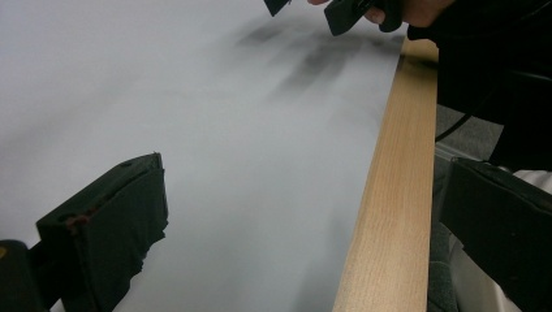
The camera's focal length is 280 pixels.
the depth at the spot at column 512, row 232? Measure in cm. About 6.6 centimeters from the camera.
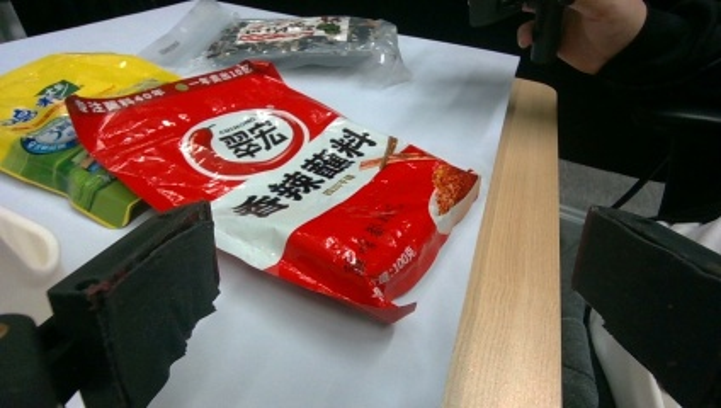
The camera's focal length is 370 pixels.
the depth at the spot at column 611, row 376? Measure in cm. About 18.5 centimeters from the camera.
